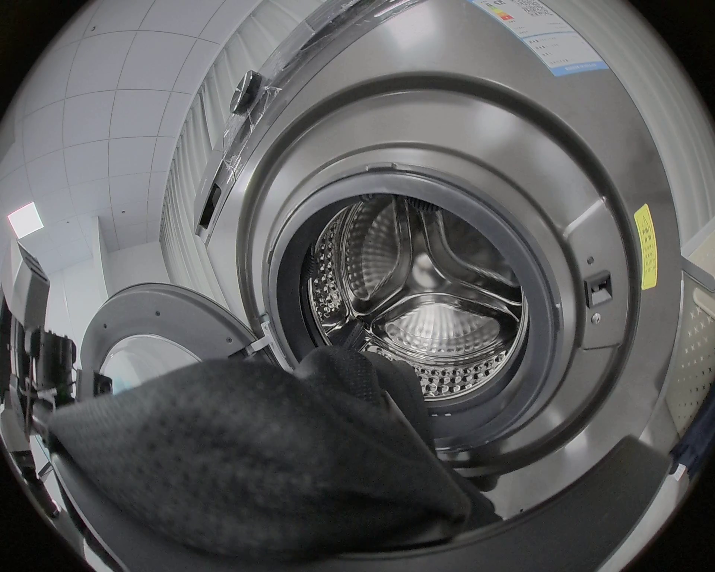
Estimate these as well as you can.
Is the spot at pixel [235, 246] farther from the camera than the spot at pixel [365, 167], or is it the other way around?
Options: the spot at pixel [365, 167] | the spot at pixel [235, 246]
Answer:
the spot at pixel [235, 246]
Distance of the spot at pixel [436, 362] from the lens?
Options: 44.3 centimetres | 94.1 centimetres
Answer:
44.3 centimetres
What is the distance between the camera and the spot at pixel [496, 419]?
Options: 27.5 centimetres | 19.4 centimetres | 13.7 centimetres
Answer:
13.7 centimetres
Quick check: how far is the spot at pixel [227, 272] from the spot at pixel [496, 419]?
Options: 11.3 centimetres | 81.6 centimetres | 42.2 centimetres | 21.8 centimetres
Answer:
42.2 centimetres
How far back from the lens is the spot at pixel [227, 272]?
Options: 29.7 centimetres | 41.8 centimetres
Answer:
29.7 centimetres
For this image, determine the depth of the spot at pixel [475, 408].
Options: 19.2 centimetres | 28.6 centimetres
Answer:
19.2 centimetres
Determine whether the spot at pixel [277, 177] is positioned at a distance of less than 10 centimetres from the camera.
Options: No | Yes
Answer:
No
